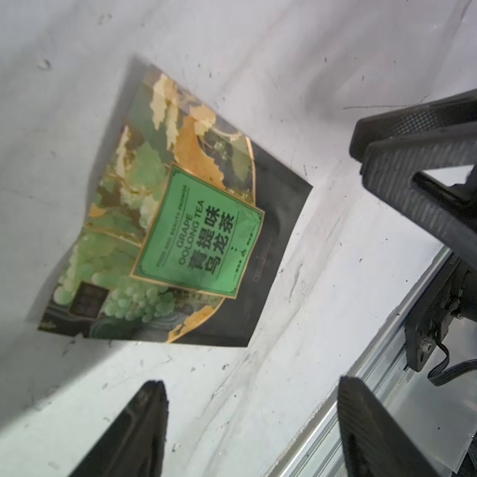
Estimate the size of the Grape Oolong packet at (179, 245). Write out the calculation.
True span ≈ 8.0 cm
Edge pixels: (141, 339), (230, 124)
Span in pixels = sqrt((230 - 141)^2 + (339 - 124)^2) = 233 px
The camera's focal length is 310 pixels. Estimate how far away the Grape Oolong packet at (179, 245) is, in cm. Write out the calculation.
Distance = focal length * true span / span in pixels = 310 * 8.0 / 233 = 10.6 cm
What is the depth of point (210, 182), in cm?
11.6
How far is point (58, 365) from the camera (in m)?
0.096
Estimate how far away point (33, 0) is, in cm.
7.2
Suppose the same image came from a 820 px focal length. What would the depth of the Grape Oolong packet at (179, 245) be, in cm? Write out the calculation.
Distance = focal length * true span / span in pixels = 820 * 8.0 / 233 = 28.2 cm
